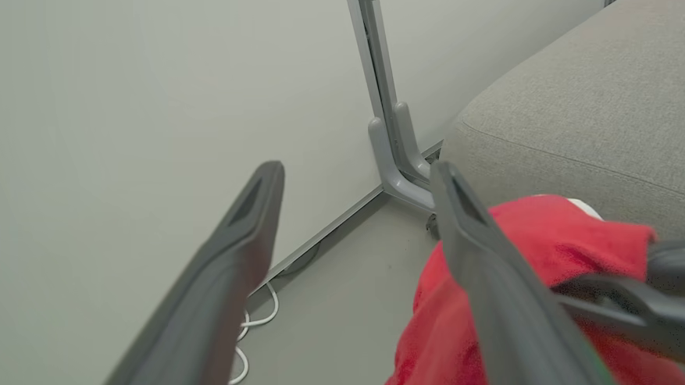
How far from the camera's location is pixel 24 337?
0.559m

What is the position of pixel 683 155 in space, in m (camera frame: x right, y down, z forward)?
(0.326, -0.034, 0.335)

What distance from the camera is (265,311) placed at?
2.605ft

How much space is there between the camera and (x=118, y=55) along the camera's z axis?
492 millimetres

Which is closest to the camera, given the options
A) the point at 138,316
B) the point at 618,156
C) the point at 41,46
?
the point at 618,156

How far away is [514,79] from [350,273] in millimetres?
491

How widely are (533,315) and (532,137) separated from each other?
1.440 feet

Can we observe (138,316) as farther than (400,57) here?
No

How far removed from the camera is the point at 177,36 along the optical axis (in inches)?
20.58

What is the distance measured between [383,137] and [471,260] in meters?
0.770

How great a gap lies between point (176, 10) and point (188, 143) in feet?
0.628

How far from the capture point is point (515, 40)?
1014 mm

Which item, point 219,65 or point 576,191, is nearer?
point 576,191

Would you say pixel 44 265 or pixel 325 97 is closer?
pixel 44 265

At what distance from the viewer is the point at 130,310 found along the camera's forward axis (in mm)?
639

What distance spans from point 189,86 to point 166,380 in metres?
0.567

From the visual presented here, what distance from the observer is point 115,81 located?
0.503 metres

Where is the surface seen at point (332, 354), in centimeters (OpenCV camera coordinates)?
(-1.5, 27.4, 68.7)

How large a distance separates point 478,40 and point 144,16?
0.757 m

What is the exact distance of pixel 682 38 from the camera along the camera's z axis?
18.13 inches

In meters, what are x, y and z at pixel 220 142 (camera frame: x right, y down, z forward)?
(-0.193, -0.081, 0.620)

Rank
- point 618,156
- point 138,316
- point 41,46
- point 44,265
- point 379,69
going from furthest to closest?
point 379,69 > point 138,316 > point 44,265 > point 41,46 > point 618,156

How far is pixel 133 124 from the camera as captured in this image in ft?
1.757
